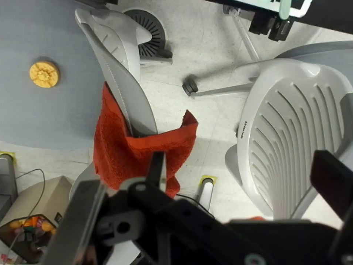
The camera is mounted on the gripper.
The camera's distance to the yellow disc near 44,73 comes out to 72.9 centimetres.
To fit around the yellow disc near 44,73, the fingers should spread 7.8 centimetres.
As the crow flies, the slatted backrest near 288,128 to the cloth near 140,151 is 35.4 centimetres.
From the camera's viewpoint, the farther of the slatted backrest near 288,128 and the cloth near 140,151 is the slatted backrest.
